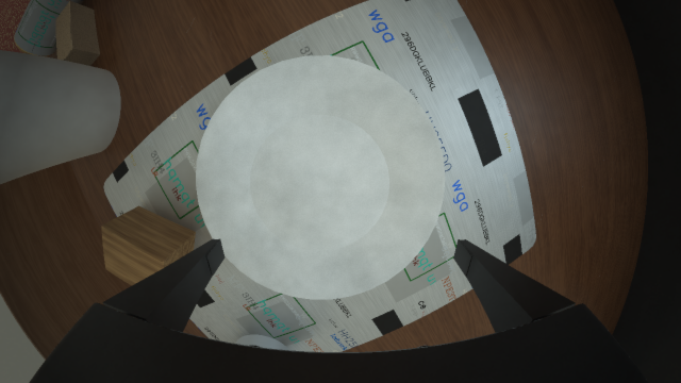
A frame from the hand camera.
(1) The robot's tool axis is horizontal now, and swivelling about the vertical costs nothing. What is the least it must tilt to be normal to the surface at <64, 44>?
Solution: 90 deg
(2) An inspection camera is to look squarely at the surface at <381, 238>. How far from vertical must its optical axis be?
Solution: 22 deg
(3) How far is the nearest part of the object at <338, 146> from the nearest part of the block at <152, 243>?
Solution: 24 millimetres
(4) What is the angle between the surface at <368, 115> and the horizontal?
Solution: 22 deg
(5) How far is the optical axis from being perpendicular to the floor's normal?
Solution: 75 deg
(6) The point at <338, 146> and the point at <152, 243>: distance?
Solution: 165 millimetres
